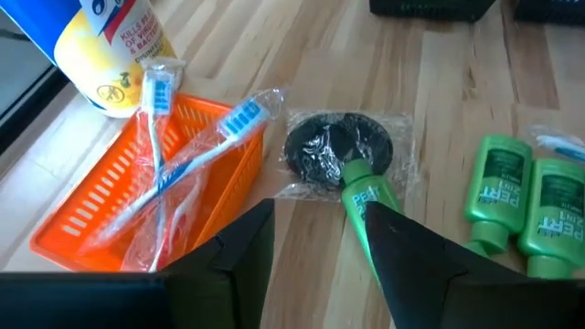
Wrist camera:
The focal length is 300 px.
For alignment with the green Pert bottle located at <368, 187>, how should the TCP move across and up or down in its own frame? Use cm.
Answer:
It's 4.7 centimeters to the right and 3.8 centimeters down.
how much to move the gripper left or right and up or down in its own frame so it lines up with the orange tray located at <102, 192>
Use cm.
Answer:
In the tool frame, pointing the fingers straight at the orange tray located at <102, 192> calls for a shift of 16.2 centimeters to the left and 4.3 centimeters down.
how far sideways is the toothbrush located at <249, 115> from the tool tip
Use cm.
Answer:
Estimate: 4.4 centimeters to the left.
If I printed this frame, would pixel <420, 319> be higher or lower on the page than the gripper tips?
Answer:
Pixel <420, 319> is lower in the frame.
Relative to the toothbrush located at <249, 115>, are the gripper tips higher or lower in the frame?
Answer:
In the frame, the gripper tips appear lower than the toothbrush located at <249, 115>.
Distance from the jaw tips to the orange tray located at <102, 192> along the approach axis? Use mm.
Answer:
About 114 millimeters, forward only.
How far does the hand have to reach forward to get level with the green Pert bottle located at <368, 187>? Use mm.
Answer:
It's 113 millimeters.
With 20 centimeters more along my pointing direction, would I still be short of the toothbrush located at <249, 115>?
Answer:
no
